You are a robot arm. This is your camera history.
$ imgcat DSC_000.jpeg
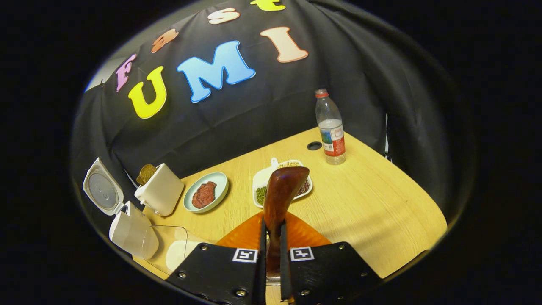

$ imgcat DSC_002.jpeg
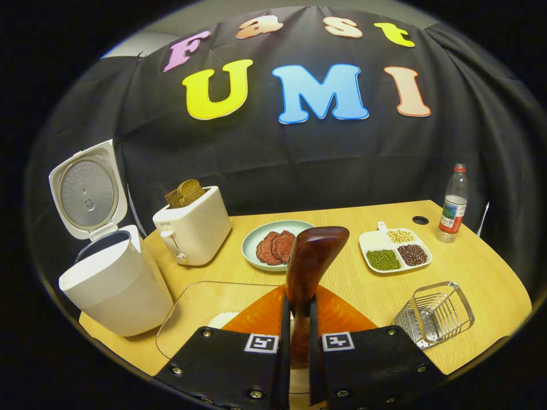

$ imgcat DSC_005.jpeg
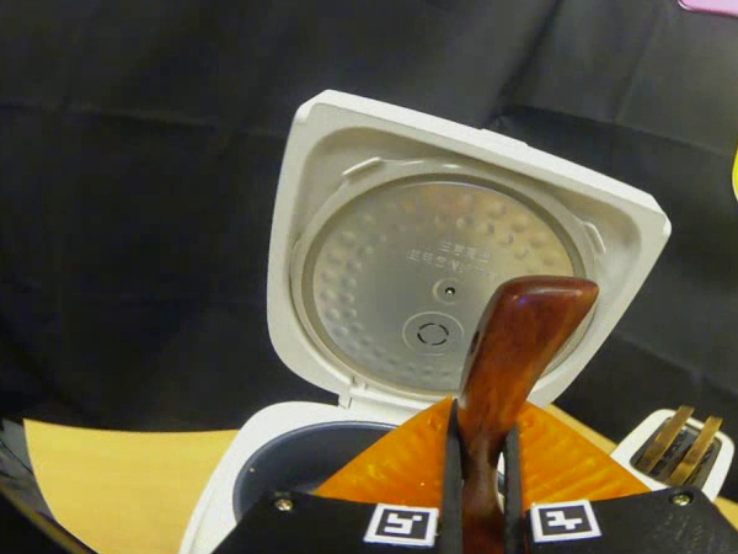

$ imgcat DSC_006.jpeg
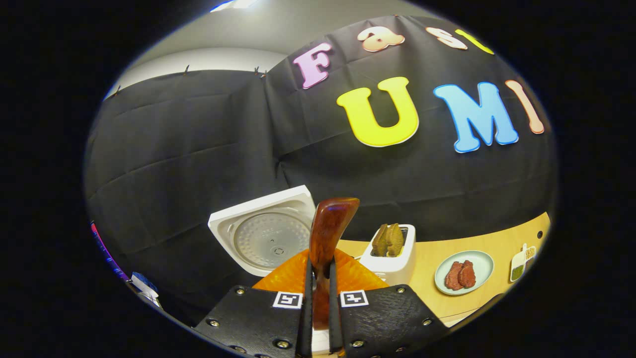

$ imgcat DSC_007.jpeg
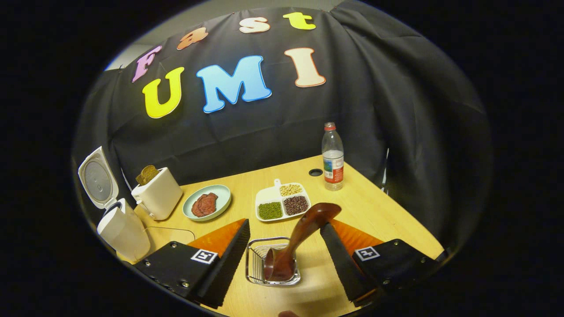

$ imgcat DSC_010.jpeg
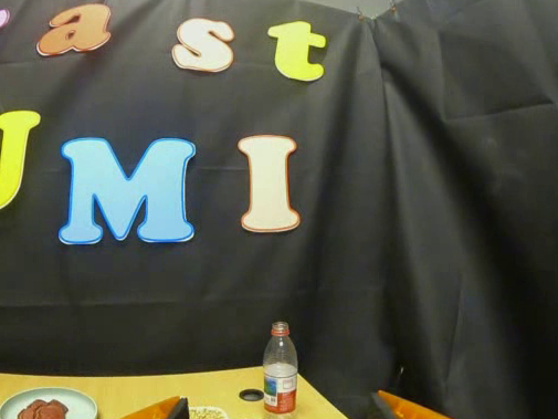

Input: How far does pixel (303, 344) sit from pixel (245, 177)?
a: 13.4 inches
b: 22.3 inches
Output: b
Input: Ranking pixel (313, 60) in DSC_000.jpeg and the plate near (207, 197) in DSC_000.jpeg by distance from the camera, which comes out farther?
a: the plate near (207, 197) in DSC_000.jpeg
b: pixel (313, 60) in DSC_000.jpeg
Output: b
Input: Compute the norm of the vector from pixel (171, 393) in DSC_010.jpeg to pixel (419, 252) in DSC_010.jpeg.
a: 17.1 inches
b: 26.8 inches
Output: b
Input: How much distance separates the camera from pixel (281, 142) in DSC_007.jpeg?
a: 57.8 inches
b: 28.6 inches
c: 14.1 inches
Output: b
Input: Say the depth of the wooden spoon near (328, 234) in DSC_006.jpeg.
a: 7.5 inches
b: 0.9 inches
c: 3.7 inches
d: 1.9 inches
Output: c
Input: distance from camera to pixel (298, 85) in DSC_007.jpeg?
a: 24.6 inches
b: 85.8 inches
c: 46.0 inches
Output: a
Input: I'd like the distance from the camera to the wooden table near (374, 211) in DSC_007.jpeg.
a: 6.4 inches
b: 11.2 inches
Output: b
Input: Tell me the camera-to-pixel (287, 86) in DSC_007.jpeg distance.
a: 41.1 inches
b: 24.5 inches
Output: b
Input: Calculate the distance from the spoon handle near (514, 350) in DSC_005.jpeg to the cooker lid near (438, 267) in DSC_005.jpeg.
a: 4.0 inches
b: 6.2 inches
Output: b
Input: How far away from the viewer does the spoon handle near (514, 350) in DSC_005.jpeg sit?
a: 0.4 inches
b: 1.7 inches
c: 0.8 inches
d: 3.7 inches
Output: d
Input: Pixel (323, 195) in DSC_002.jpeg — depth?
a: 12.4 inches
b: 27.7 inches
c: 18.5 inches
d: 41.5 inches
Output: b
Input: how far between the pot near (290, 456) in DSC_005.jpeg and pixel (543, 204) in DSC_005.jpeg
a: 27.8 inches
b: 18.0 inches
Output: b
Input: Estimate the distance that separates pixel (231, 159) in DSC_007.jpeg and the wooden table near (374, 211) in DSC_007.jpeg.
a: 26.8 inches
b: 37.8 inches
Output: a
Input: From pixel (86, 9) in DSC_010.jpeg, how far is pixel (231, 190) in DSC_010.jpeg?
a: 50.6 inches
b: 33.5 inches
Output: b
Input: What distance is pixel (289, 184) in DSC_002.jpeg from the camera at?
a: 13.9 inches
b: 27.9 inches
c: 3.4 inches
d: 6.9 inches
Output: b
